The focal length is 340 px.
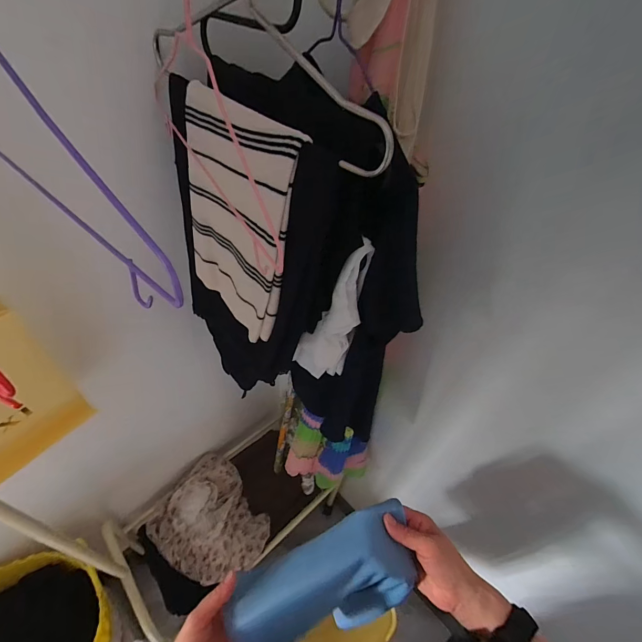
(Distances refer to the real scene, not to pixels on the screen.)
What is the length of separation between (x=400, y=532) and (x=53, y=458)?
872 millimetres

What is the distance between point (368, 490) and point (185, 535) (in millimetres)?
605

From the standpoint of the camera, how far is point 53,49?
454mm

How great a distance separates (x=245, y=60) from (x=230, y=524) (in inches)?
44.78

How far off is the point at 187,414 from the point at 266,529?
0.44 meters

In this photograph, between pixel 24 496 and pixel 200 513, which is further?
pixel 200 513

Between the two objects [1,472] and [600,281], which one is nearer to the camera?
[600,281]

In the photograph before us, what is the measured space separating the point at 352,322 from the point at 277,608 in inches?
13.87

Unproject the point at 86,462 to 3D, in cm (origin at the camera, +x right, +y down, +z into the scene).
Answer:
(-62.4, 37.7, 87.4)

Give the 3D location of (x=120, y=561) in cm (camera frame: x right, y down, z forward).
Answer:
(-50.2, 60.3, 81.7)

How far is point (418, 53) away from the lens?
38.3cm

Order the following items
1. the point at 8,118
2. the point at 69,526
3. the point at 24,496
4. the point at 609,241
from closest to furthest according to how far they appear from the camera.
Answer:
1. the point at 609,241
2. the point at 8,118
3. the point at 24,496
4. the point at 69,526

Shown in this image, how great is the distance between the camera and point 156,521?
1013 millimetres

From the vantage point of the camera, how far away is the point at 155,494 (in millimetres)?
1042

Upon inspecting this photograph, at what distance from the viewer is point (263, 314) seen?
44.4 cm

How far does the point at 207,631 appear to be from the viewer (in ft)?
1.17

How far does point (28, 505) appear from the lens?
0.77 m

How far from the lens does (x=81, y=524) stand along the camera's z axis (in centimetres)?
87.2

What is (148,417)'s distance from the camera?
3.296 feet

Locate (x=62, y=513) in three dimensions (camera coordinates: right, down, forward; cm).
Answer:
(-65.9, 49.1, 83.2)

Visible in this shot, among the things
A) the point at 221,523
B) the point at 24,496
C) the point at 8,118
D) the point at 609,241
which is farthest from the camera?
the point at 221,523

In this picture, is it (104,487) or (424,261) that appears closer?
(424,261)
